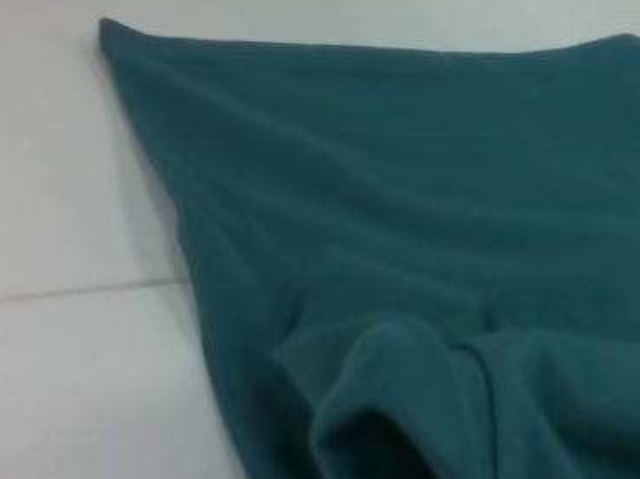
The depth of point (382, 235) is 37.1 cm.
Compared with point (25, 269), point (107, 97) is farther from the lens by 9.6 cm.
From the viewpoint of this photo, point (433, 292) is 34.7 cm away.
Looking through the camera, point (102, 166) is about 38.2 cm away.
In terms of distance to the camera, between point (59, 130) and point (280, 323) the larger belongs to point (59, 130).
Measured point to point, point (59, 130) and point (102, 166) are 2.7 cm apart.
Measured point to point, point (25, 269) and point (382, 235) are 12.0 cm apart.
